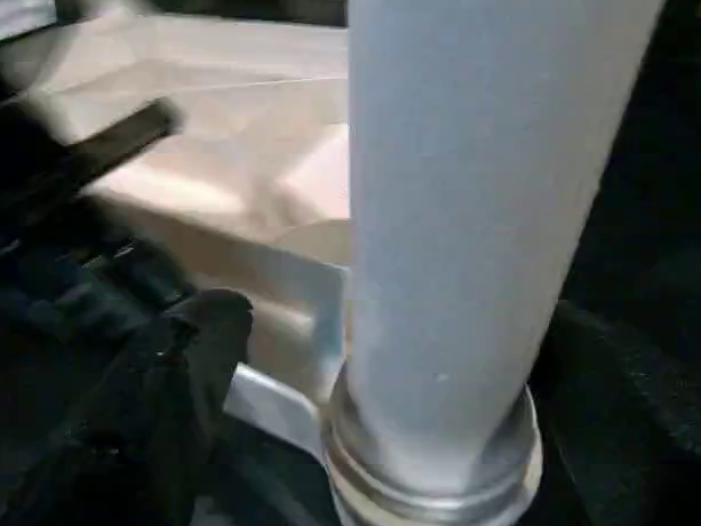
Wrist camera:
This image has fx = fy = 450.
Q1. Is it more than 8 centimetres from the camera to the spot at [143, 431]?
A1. No

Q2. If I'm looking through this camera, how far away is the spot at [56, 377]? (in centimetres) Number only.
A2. 18.0

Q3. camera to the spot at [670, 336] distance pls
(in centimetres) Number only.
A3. 18.9

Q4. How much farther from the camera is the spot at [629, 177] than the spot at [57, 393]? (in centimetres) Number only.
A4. 11.3

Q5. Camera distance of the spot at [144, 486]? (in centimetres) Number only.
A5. 6.0

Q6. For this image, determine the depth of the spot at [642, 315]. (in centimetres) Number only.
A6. 19.8

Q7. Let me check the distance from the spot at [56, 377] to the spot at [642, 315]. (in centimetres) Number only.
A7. 24.9

